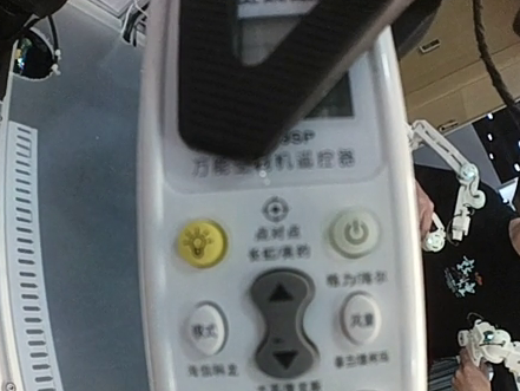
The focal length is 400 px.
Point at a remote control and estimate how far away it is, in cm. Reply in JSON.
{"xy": [282, 281], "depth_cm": 6.3}
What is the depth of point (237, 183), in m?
0.063
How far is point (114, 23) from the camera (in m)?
0.583
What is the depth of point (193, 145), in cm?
6.0
